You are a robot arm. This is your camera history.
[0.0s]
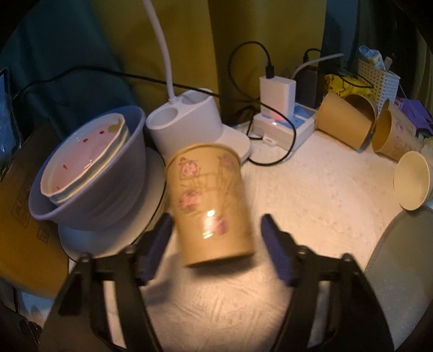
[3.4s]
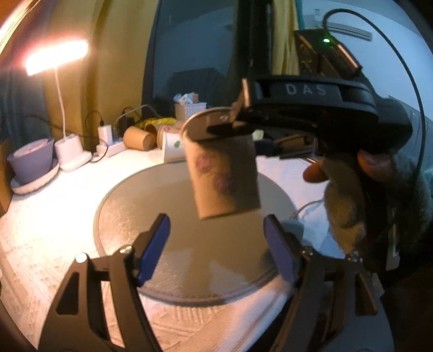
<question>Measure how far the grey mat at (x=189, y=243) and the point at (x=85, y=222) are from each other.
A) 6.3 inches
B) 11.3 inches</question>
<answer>A</answer>
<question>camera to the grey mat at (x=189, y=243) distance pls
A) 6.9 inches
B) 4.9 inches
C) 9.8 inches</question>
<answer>A</answer>
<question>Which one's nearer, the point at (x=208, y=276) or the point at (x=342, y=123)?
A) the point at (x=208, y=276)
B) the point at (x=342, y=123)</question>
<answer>B</answer>
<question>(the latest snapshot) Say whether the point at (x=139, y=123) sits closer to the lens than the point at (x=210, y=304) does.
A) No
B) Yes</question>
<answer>A</answer>
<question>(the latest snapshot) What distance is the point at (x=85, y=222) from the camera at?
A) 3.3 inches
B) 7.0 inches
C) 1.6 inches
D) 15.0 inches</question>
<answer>B</answer>
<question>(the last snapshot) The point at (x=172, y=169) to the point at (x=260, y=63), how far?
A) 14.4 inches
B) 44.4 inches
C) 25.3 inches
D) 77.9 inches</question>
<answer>B</answer>
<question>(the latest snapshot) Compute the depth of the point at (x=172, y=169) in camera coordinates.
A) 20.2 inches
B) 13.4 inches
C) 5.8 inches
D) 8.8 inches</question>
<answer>B</answer>
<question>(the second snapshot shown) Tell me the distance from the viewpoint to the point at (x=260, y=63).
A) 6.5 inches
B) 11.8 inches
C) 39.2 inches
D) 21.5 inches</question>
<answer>C</answer>
